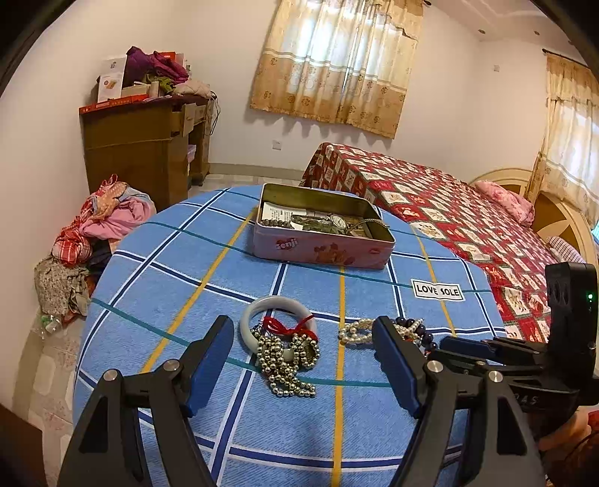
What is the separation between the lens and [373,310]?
0.266 meters

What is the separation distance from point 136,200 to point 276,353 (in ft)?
3.747

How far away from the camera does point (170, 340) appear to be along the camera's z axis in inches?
6.82

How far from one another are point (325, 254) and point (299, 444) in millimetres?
233

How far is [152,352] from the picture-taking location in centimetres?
15.7

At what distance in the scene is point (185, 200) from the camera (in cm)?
37.3

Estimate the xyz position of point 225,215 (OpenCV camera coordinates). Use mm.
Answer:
(-126, -71, 360)

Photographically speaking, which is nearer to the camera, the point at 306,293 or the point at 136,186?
the point at 306,293

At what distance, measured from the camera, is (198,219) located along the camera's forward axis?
333mm

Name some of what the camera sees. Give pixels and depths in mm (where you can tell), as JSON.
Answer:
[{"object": "silver bead chain", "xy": [288, 367]}, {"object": "red thread", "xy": [286, 331]}, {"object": "blue checked cloth", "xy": [210, 285], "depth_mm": 242}]

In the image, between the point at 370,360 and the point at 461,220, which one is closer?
the point at 370,360

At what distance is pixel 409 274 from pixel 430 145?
2676 mm

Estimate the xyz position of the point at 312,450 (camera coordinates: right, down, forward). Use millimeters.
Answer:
(8, 139, 123)

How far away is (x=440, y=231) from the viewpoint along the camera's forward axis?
53.2cm

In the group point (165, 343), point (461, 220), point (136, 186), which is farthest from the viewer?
point (136, 186)

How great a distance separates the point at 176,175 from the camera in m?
1.095

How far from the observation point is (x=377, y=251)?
1.037 ft

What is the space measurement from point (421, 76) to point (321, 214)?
2.583 meters
